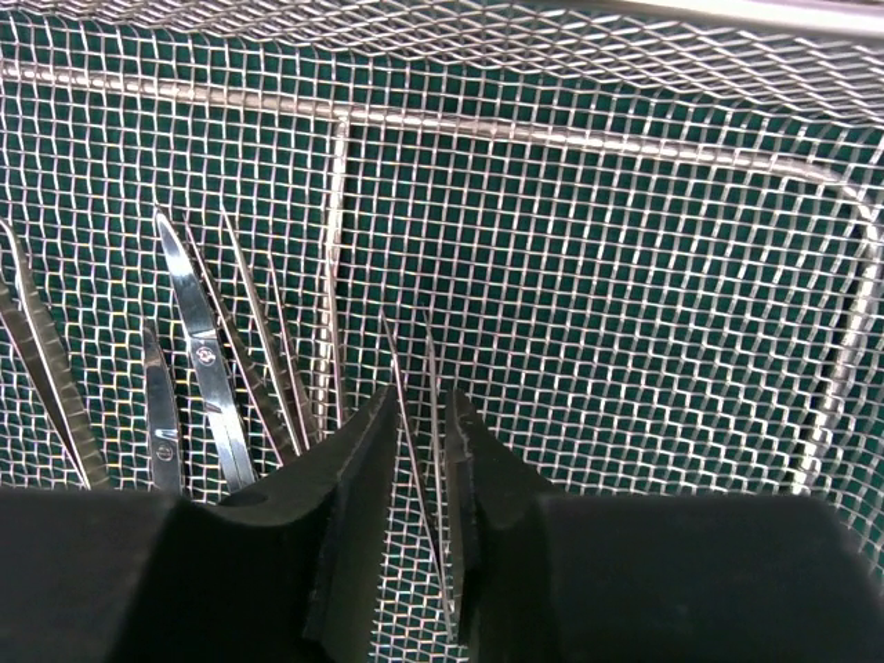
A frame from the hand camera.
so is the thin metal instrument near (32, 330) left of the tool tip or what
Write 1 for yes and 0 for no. 1
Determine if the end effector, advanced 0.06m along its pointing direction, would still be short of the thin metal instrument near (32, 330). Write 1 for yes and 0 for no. 0
